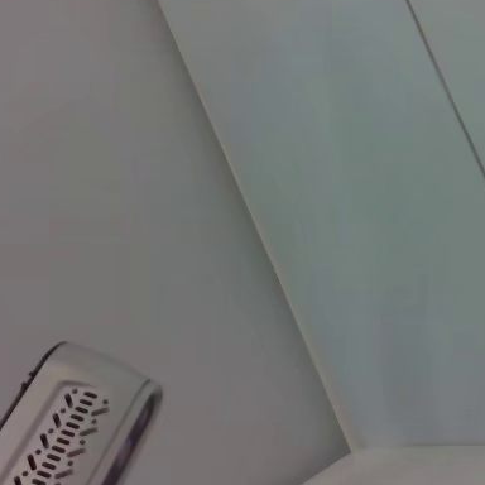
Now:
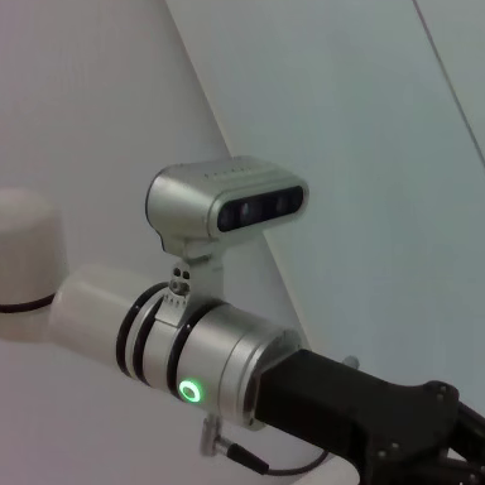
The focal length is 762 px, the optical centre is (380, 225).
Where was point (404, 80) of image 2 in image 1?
[399, 85]
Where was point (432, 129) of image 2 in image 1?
[428, 134]
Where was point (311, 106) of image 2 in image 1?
[306, 113]
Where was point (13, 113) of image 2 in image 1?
[6, 123]
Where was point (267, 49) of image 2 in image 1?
[261, 56]
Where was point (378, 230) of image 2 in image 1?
[375, 236]
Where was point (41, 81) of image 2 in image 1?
[34, 91]
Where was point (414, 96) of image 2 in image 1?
[410, 101]
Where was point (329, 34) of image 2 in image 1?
[323, 40]
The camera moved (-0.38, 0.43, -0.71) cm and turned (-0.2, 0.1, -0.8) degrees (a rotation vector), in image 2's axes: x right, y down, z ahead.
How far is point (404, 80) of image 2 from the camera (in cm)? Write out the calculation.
Match in image 1: (399, 85)
Lens distortion: small
Corrected for the turn = (399, 85) rotated by (0.2, -0.1, 0.8) degrees = (400, 83)
Disparity in x = 400 − 404 = -4 px, too small to triangulate
Depth ≈ 76.4 cm
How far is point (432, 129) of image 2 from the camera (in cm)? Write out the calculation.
Match in image 1: (428, 134)
Lens distortion: small
Corrected for the turn = (428, 134) rotated by (0.2, -0.1, 0.8) degrees = (428, 132)
Disparity in x = 428 − 432 = -4 px, too small to triangulate
Depth ≈ 75.4 cm
